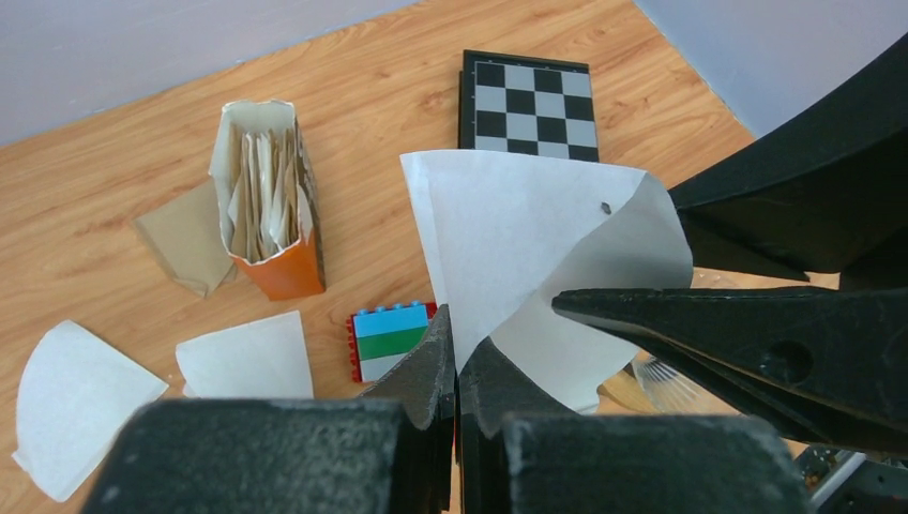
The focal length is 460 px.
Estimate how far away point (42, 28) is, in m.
0.41
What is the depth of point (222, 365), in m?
0.43
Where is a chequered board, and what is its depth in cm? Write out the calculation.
Location: (525, 95)
Endpoints: (461, 98), (593, 112)
Size in the image = sqrt((593 - 461)**2 + (112 - 98)**2) = 133 px
True size ~ 15.9 cm
Distance from the camera = focal length * true size / size in the image = 460 * 15.9 / 133 = 55.0 cm
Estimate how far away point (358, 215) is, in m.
0.51
